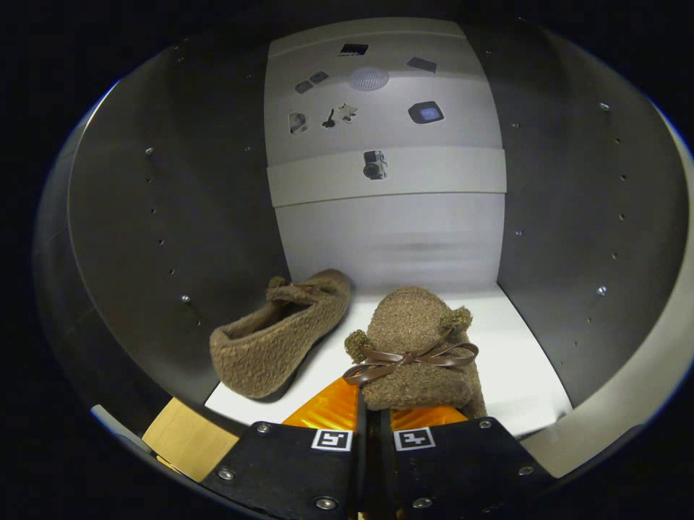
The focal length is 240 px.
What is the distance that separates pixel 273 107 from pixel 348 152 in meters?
0.163

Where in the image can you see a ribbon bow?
(452,357)

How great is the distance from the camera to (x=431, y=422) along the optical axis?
68 millimetres

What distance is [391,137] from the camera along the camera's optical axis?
27.6 cm

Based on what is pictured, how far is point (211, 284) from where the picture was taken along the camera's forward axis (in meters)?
0.223

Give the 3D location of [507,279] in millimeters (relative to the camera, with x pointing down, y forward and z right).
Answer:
(29, 280, 227)

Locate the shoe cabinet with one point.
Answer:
(140, 238)

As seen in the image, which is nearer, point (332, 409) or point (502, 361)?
point (332, 409)

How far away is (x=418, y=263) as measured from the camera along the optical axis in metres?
0.341

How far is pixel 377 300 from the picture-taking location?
339mm

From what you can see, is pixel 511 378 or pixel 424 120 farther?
pixel 424 120

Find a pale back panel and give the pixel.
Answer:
[393,231]

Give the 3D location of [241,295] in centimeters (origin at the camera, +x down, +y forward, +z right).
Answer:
(4.8, 27.0, -13.1)

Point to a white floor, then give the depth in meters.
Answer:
(523, 361), 0.162 meters

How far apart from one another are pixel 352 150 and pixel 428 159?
0.104 m

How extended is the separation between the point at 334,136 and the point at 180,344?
34.0cm

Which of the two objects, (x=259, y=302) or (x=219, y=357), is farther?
(x=259, y=302)

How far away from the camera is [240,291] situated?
26.8 centimetres

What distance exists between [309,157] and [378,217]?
142 millimetres

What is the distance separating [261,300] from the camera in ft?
1.012

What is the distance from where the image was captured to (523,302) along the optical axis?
0.228 metres
